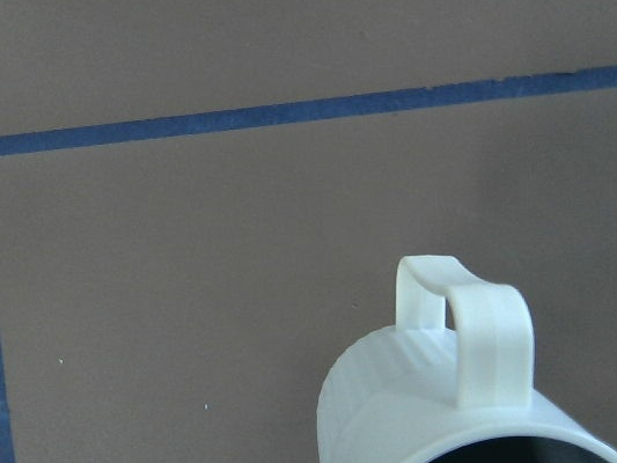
At what distance from the camera does the point at (572, 308) appear? (in centimetres)
26.2
So how far away from us is the point at (298, 137) in this picture? (in centimetres)
26.8
In this picture, how far from the camera is the point at (75, 179)? (in centimetres)
27.6
What distance is there between the point at (269, 139) and the point at (421, 323)? (in centimetres)
12.4
Depth difference? the point at (589, 287) vs. the point at (421, 323). (in centimetres)
6.6
If I'm looking through this camera, how far away is the point at (269, 139)? (in centimetres)
26.9
